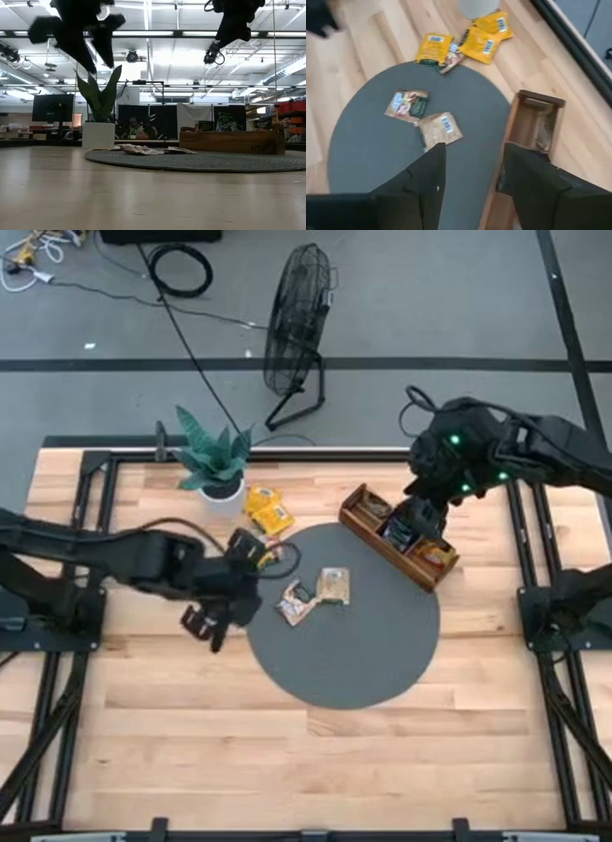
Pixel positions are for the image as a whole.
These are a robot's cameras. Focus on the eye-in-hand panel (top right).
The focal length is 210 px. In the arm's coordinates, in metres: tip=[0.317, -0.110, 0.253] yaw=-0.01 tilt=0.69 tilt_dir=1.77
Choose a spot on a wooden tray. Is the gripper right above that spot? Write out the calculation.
Wooden tray: at (532, 128)
Where the gripper would land: (489, 172)
Offset right in the picture ≈ 0.077 m
Offset up in the picture ≈ 0.072 m
Picture right, in the arm's axes = (cos(yaw), sin(yaw)) = (cos(-0.01), sin(-0.01)) = (1.000, -0.010)
Picture up, in the arm's axes = (-sin(yaw), cos(yaw)) = (0.010, 1.000)
Move = offset right · picture right + offset up · picture up = 0.077 · (1.000, -0.010) + 0.072 · (0.010, 1.000) = (0.078, 0.071) m
Target = tip + move = (0.317, -0.110) + (0.078, 0.071) = (0.395, -0.039) m
Distance to move = √(0.078² + 0.071²) = 0.105 m
Lined up (within 0.02 m)? 0.105 ≥ 0.02, so no
